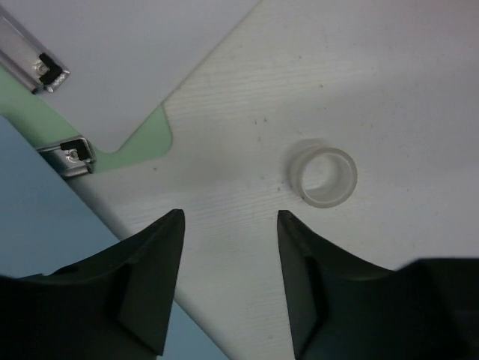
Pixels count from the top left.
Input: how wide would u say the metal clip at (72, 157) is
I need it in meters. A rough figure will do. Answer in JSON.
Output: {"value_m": 0.03}
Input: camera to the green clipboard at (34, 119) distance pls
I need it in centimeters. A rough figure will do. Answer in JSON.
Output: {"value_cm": 21}
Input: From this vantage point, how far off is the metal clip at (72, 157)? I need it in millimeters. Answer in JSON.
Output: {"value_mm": 217}
